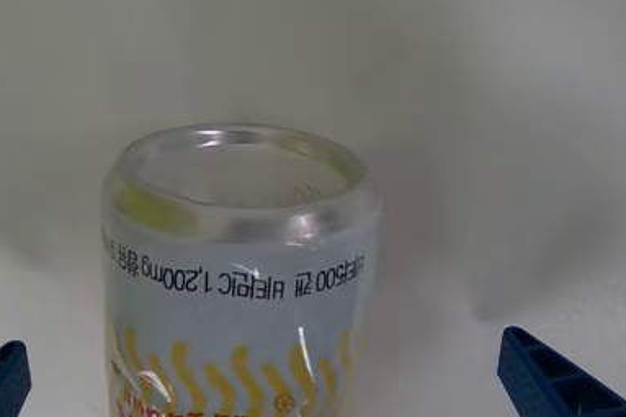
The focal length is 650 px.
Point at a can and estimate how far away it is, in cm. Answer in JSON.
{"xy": [237, 412], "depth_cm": 11.0}
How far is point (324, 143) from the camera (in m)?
0.142
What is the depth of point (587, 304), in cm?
14.4
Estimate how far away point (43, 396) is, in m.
0.182
